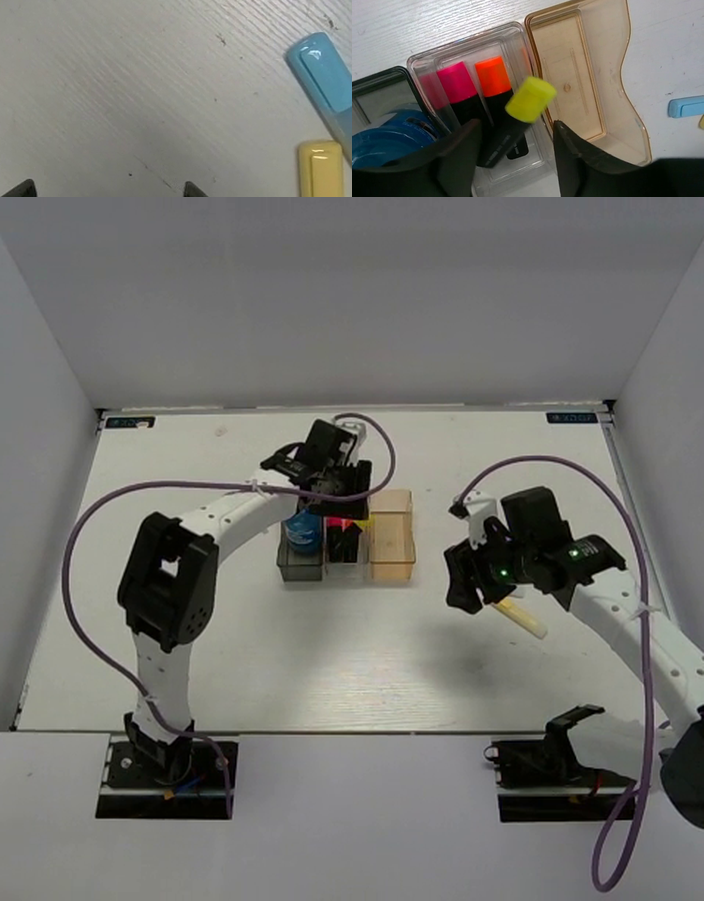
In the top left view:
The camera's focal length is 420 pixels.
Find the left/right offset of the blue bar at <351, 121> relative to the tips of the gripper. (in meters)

0.133 m to the right

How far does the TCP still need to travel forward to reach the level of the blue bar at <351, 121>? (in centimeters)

Roughly 7.8 cm

